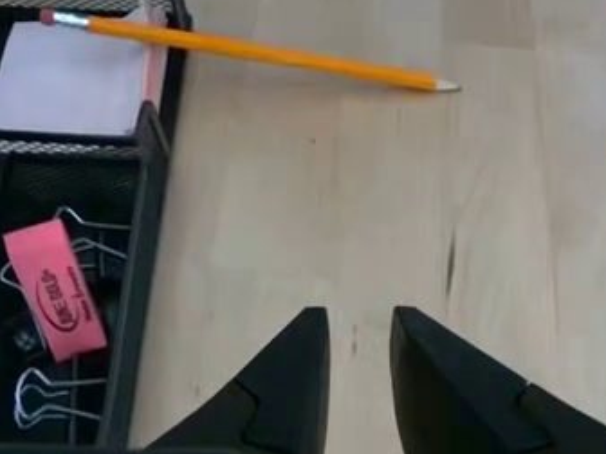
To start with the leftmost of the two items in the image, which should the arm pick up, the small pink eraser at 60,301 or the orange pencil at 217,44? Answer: the small pink eraser
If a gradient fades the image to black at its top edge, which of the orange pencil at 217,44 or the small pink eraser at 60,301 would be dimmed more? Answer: the orange pencil
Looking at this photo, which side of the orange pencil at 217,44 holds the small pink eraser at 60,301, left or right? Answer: left
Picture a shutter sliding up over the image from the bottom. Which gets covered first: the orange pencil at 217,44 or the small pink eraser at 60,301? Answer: the small pink eraser
